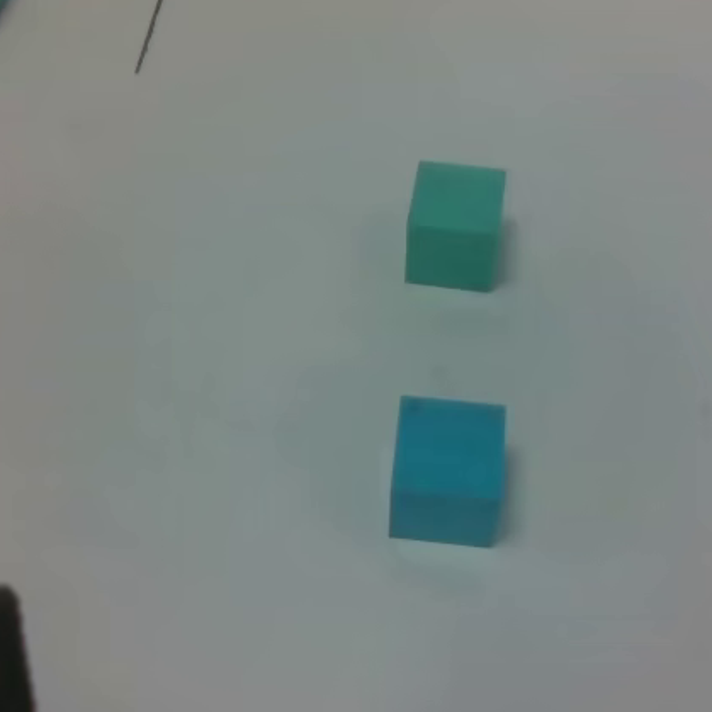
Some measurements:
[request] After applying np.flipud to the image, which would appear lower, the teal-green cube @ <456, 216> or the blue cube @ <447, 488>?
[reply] the teal-green cube
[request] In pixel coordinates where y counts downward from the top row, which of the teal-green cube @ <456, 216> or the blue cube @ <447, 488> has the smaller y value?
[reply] the teal-green cube
